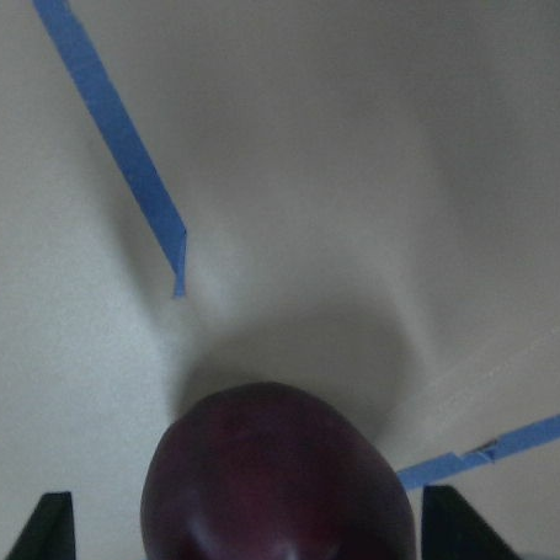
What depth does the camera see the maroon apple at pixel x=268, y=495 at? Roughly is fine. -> Depth: 0.15 metres.
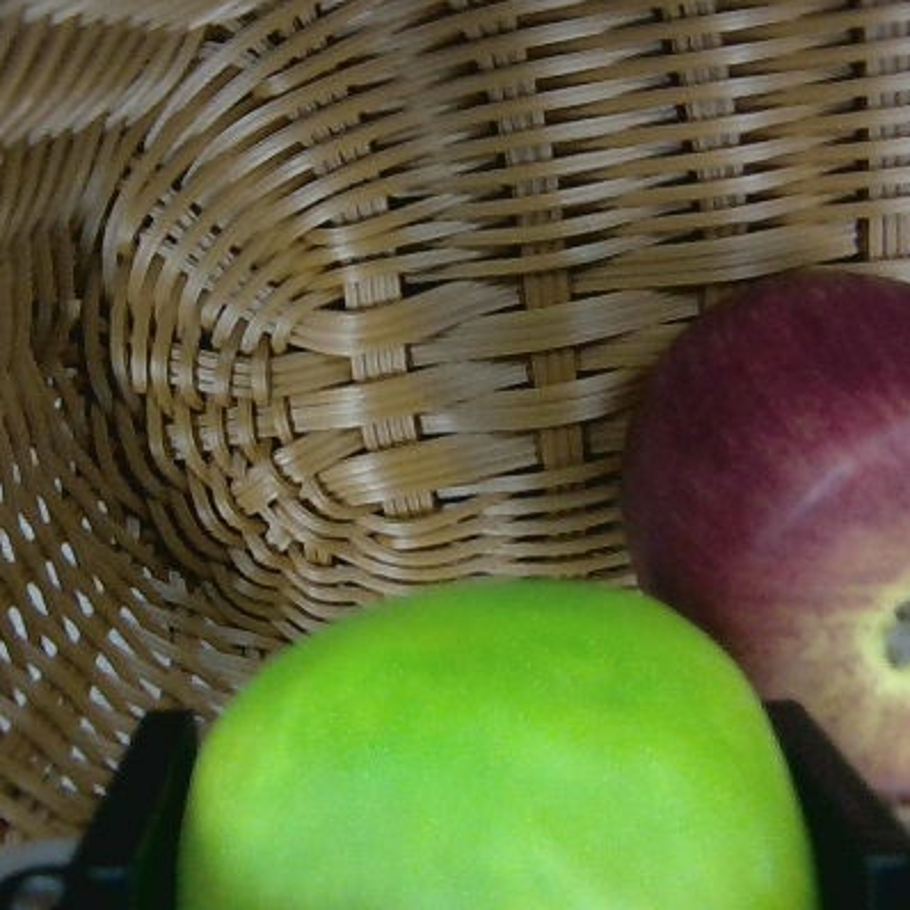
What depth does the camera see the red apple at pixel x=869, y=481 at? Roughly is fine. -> Depth: 0.14 metres.
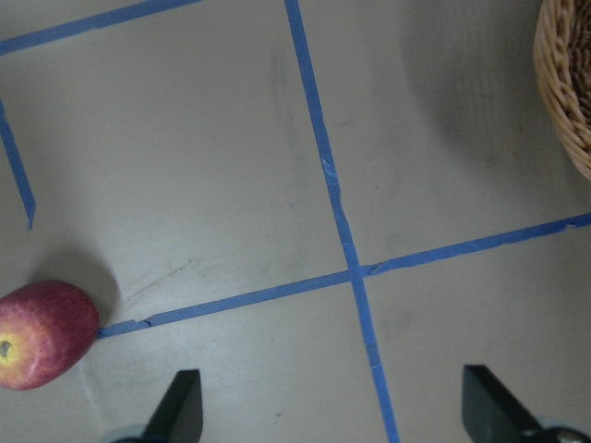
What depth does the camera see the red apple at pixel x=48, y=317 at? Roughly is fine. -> Depth: 0.31 metres.
